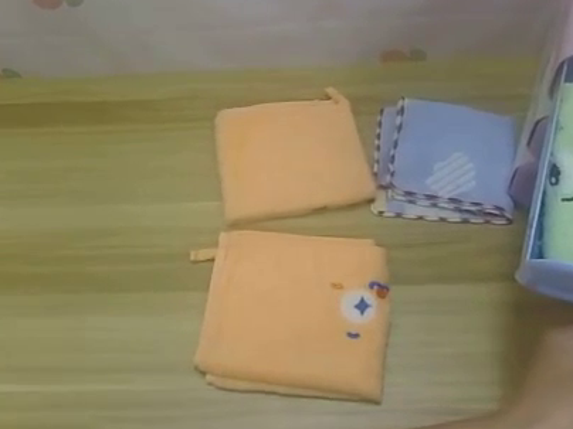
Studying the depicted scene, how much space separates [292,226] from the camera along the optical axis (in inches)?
22.51

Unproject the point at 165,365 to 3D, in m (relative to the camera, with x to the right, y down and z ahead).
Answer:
(-0.090, 0.121, 0.523)

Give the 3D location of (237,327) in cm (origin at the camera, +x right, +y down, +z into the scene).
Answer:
(-3.7, 9.1, 52.5)

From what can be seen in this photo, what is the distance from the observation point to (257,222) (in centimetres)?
58.0

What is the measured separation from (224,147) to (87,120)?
0.15 metres

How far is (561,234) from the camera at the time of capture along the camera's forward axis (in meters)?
0.39

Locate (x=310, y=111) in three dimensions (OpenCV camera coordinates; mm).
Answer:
(24, -111, 637)

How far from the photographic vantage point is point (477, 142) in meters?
0.60

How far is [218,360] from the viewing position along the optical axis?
1.688 ft

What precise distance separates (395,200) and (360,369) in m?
0.16

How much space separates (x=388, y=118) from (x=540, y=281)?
0.27m

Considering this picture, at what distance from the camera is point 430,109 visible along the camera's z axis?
24.24 inches

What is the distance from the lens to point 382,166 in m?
0.59

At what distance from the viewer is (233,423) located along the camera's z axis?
496 millimetres

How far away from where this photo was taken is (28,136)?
0.65 m
